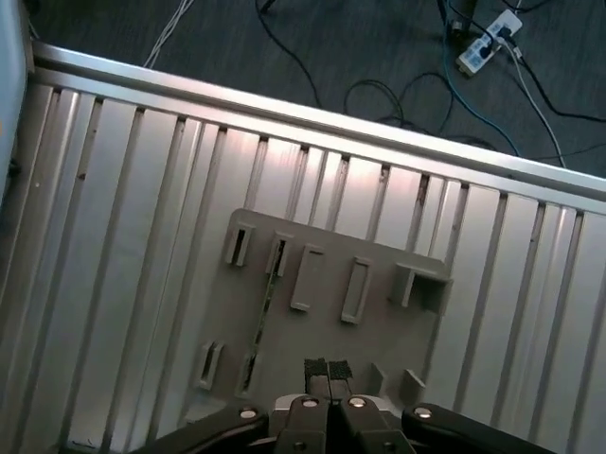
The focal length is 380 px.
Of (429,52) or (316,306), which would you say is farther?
(429,52)

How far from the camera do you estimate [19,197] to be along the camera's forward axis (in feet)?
1.13

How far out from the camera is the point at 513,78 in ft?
3.99

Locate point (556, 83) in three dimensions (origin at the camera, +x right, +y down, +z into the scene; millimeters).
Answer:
(841, -492, 1224)

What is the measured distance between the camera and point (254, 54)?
1183 millimetres

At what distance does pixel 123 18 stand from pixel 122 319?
1.20 metres

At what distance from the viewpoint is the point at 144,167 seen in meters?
0.35

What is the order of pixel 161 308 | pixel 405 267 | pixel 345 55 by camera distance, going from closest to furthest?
pixel 405 267 < pixel 161 308 < pixel 345 55

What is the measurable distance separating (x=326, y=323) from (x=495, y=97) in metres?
1.18

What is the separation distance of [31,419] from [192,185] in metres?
0.26

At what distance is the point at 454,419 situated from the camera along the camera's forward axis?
10.4 centimetres

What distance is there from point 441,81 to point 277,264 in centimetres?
112.1

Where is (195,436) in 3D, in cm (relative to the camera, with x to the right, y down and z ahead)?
(-2.7, 5.3, 9.6)

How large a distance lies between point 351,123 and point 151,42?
1.09 meters

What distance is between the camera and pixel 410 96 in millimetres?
1200

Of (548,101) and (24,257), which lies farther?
(548,101)

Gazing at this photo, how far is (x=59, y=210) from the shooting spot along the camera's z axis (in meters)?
0.35

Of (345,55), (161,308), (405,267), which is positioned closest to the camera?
(405,267)

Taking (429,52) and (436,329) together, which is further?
(429,52)

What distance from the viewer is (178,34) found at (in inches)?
46.41

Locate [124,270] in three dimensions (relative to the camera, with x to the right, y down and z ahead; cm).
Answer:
(-16.5, 3.5, 34.7)

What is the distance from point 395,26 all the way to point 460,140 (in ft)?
1.39

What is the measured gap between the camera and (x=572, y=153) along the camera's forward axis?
122.4 cm
